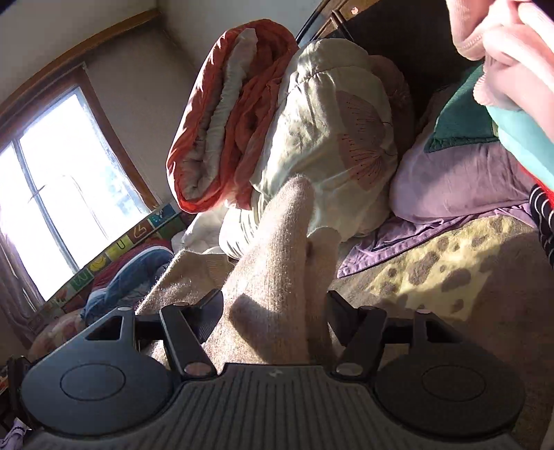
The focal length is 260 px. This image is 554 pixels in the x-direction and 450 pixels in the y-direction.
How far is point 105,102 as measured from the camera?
147.5 centimetres

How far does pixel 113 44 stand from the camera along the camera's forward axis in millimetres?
1461

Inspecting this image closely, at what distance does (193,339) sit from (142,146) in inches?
73.49

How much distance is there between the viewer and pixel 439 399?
0.130 ft

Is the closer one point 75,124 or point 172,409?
point 172,409

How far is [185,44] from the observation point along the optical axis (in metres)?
1.630

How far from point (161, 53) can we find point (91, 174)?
1154 mm

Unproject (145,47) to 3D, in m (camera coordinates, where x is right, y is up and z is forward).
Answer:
(-1.091, 1.586, 1.575)

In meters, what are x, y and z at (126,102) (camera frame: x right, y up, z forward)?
(-1.109, 0.988, 1.533)

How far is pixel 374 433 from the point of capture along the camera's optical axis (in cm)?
3.5

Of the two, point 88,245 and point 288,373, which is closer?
point 288,373

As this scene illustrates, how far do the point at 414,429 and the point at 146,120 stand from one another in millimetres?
2016

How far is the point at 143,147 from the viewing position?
1.579m

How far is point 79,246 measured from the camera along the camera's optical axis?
4.718ft

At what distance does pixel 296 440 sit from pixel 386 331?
54 millimetres

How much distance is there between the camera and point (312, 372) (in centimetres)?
5.6

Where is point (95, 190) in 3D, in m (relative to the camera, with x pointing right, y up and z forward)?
(-1.272, 0.309, 1.502)

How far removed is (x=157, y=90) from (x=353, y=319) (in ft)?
6.896

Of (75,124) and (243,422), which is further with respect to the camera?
(75,124)

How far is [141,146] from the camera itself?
1575 millimetres
